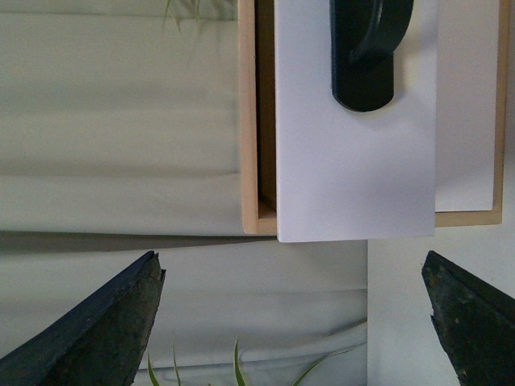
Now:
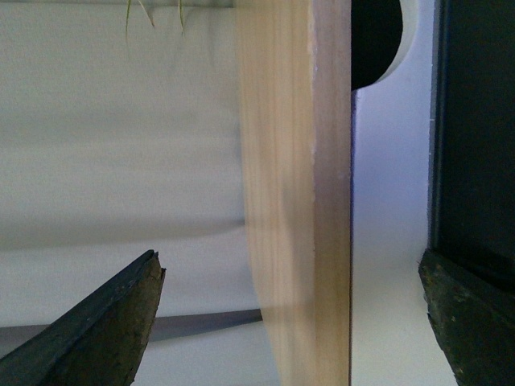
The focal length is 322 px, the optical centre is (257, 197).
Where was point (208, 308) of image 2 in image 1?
[206, 231]
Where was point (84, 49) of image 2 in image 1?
[134, 44]
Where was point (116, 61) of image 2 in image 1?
[153, 53]
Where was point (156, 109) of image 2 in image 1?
[178, 86]
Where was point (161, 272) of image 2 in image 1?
on the gripper
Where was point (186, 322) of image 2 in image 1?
[189, 239]
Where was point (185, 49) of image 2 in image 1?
[200, 46]
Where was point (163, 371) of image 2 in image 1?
[170, 272]
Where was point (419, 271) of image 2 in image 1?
on the gripper
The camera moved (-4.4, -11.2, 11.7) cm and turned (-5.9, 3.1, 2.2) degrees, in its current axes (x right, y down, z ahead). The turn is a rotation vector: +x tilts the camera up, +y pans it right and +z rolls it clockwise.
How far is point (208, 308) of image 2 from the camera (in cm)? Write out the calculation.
Match in image 1: (206, 231)
Lens distortion: small
Without the rotation = (206, 231) rotated by (5.9, -3.1, -2.2) degrees = (189, 200)
Shift in y = 200 - 308 = -108 px
Pixels from centre = 200 - 197 = 3 px
Depth = (focal length × move down - pixels from centre × move ahead) / shift = (322 × (-11.2) - 3 × 11.7) / (-108) = (-3606.4 - 35.1) / (-108) = -3641.5 / (-108) = 33.7 cm
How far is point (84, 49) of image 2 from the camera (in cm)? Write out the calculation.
Match in image 1: (134, 44)
Lens distortion: small
Without the rotation = (134, 44) rotated by (5.9, -3.1, -2.2) degrees = (99, 2)
Shift in y = 2 - 49 = -47 px
Pixels from centre = 2 - 197 = -195 px
Depth = (focal length × move down - pixels from centre × move ahead) / shift = (322 × (-11.2) - (-195) × 11.7) / (-47) = (-3606.4 - (-2281.5)) / (-47) = -1324.9 / (-47) = 28.2 cm
